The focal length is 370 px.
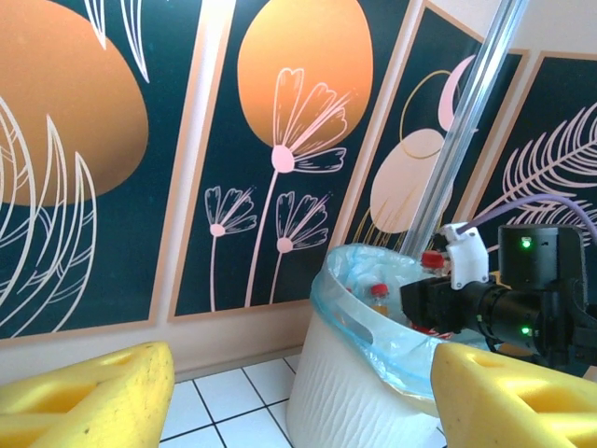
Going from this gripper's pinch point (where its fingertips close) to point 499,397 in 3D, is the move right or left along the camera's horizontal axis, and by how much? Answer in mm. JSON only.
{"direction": "right", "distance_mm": 35}

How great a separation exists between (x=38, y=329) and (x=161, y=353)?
547 mm

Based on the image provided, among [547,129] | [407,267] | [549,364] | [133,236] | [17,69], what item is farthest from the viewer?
[547,129]

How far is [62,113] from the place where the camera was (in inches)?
16.62

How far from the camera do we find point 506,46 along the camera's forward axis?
2.520ft

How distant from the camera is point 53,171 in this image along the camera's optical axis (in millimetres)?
442

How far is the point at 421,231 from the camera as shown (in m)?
0.913

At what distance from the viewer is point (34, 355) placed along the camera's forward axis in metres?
0.523

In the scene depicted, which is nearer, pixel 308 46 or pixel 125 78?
pixel 125 78

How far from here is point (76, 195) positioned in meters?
0.467

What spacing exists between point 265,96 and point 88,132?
24.8 centimetres

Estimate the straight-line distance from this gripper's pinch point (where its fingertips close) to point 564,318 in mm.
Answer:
345

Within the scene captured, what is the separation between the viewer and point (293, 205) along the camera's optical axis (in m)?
0.678

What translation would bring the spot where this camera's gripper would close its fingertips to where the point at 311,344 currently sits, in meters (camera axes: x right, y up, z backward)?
(0.020, -0.145, -0.462)

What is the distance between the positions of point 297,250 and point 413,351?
34.7 cm

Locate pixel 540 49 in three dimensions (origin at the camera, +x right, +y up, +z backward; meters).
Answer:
(0.486, 0.351, -0.727)

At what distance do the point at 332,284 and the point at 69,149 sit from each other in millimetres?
370

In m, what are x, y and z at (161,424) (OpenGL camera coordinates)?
(-0.033, -0.049, -0.090)

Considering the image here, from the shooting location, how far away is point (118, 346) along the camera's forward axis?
594mm

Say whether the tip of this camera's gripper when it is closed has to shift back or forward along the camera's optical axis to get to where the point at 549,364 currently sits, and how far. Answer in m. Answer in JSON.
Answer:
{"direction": "forward", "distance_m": 0.244}

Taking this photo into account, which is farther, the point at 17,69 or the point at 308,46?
the point at 308,46

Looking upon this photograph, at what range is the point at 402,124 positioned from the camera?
74.9 centimetres

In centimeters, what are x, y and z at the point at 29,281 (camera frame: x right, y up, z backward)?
(-35.0, -7.2, -47.9)

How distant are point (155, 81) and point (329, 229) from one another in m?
0.429

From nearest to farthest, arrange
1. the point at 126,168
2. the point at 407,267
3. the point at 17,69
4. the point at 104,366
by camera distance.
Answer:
the point at 104,366, the point at 17,69, the point at 126,168, the point at 407,267

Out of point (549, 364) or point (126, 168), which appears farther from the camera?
point (126, 168)

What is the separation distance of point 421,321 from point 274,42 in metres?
0.431
